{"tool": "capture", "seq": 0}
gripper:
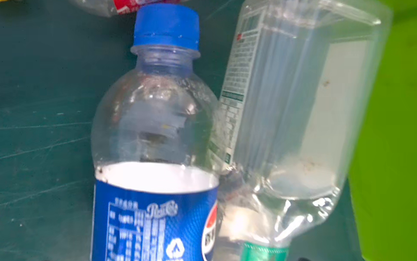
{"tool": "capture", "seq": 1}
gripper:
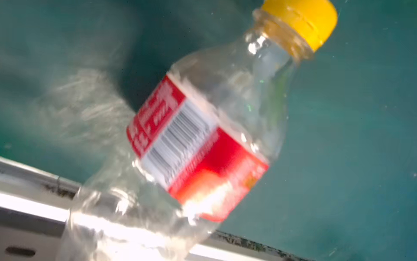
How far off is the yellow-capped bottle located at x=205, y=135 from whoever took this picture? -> Roughly 11.0 cm from the viewpoint.
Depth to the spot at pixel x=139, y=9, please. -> 12.6 cm from the camera.
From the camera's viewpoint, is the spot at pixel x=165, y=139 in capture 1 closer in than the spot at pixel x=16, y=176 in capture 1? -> yes
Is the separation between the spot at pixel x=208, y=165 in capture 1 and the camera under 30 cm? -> yes
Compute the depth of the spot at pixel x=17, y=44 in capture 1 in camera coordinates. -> About 11.2 cm from the camera.
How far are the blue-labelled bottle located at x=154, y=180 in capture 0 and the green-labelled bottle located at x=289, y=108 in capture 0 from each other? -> About 6.3 cm apart.
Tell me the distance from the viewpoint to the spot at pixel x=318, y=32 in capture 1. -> Depth: 11.6 cm.
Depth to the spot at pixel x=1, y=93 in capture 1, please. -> It's 12.1 cm away.
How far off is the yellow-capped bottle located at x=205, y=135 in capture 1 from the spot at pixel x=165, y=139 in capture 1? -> Estimated: 1.6 cm.
